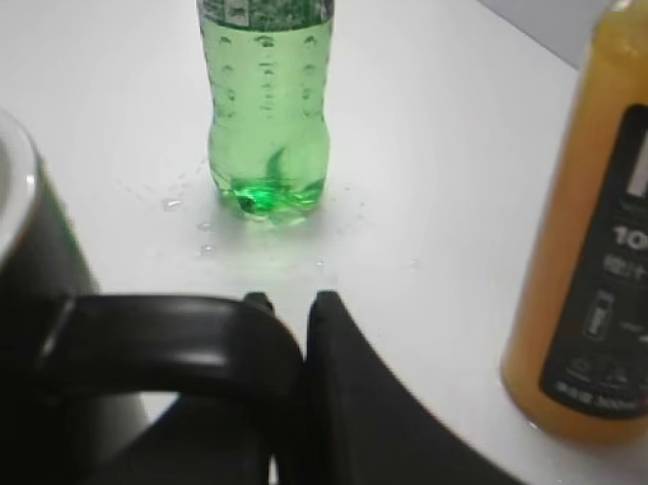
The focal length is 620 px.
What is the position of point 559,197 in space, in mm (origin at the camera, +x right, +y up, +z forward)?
(68, 13, 185)

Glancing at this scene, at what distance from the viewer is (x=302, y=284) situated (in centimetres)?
27.1

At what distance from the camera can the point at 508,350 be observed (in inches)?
8.96

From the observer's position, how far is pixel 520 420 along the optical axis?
0.720ft

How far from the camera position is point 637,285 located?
0.175 meters

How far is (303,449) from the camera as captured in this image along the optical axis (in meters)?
0.089

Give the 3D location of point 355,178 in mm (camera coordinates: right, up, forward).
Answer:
(17, 35, 342)

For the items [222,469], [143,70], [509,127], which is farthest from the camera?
[143,70]

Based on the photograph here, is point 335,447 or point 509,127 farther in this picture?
point 509,127

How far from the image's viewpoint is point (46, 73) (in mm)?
447

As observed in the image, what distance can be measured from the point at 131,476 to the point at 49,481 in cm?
2.2

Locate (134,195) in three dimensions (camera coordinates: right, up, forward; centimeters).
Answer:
(-9.9, 2.5, 32.1)

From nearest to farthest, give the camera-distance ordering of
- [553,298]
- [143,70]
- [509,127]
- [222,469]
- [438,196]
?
[222,469], [553,298], [438,196], [509,127], [143,70]

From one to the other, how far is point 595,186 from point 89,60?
1.344ft

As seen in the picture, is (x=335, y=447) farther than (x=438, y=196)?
No

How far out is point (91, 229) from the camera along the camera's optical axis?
0.298 metres

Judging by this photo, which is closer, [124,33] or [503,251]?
[503,251]

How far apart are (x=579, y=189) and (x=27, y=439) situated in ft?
0.496

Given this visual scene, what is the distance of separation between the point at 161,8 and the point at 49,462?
569 millimetres

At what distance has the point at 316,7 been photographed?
0.250m

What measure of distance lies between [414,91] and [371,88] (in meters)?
0.030

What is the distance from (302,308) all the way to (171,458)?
7.45 inches

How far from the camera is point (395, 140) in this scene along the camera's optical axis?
1.242 feet
